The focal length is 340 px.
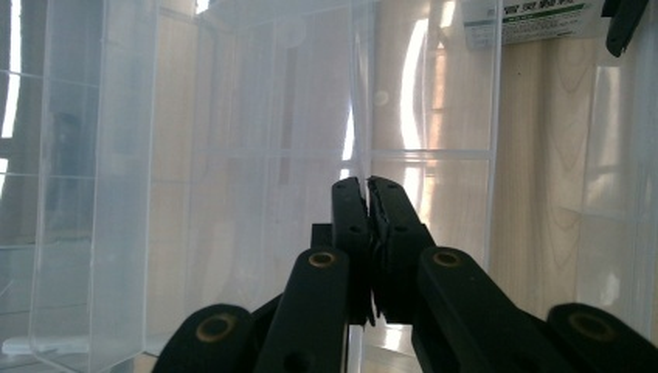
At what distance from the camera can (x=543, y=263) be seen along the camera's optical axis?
24.8 centimetres

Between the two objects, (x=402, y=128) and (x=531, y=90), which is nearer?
(x=531, y=90)

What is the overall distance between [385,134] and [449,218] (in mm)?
91

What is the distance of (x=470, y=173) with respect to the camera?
27.1 cm

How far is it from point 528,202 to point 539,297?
0.071m

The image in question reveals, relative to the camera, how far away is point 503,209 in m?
0.260

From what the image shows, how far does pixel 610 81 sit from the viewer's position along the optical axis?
23.0cm

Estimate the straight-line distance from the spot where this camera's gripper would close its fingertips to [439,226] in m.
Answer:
0.189

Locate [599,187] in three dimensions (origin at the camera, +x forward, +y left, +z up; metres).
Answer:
(0.233, -0.188, -0.001)

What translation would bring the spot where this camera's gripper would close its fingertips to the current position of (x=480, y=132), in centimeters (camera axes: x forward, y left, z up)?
(15.4, -11.0, 5.0)

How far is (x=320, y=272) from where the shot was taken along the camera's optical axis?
0.224 feet

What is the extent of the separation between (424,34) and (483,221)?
0.164 metres

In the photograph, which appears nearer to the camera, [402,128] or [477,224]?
[477,224]

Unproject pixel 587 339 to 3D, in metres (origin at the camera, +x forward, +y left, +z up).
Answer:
(0.053, -0.041, -0.024)

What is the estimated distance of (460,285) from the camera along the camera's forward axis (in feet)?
0.205

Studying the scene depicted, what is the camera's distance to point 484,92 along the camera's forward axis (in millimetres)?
266

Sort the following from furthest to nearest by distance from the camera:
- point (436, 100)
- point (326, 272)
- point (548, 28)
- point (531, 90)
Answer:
point (436, 100) → point (531, 90) → point (548, 28) → point (326, 272)

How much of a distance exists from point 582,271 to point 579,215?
0.130 feet

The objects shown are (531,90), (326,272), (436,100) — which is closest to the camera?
(326,272)

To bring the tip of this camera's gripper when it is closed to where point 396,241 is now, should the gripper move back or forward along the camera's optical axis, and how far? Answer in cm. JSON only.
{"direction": "back", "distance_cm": 3.4}

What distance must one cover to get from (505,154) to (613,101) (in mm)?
75

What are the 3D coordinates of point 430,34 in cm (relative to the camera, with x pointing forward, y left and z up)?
(28.5, -8.6, 12.8)

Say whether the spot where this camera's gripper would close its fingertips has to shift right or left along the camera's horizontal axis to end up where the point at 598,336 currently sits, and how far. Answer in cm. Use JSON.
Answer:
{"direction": "right", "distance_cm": 3.4}

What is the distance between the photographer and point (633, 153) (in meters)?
0.224

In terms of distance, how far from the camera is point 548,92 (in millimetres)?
246

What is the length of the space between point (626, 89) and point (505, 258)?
0.142 metres
